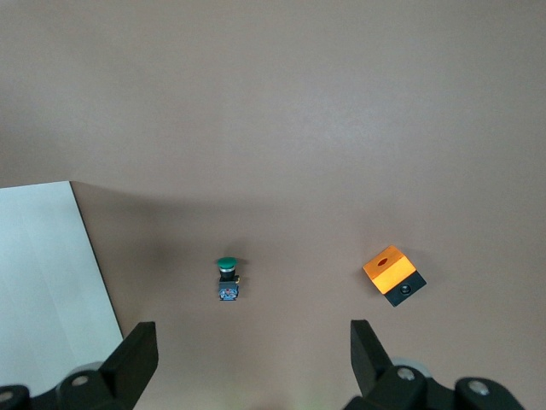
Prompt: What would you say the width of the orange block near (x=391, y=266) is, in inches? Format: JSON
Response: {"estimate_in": 2.8}

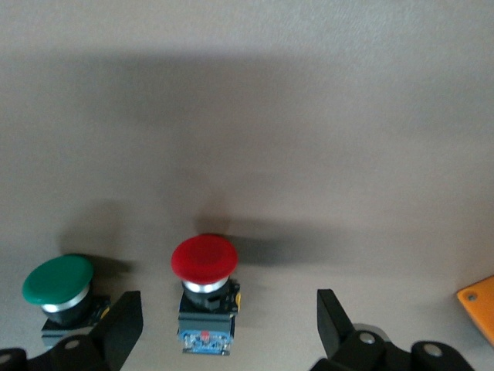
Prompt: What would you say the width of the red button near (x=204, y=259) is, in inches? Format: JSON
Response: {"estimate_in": 1.5}

